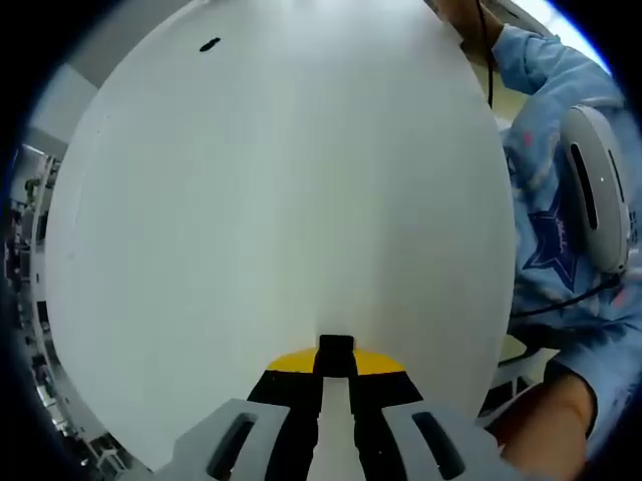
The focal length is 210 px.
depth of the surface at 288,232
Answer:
About 126mm.
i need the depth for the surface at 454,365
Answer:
Close to 117mm.
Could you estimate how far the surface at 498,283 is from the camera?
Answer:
Roughly 119mm from the viewpoint.
